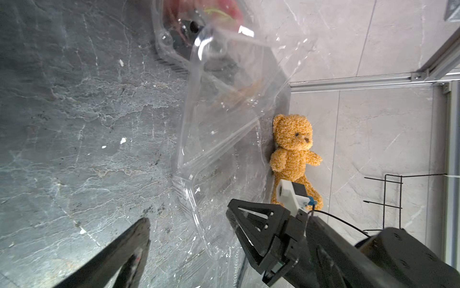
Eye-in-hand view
Question: How far is the teddy bear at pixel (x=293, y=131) displaced sideways from the gripper fingers?
Answer: 19.5 cm right

Question: How far must I push the gripper forward so the fingertips line up with the teddy bear?
Answer: 38.4 cm

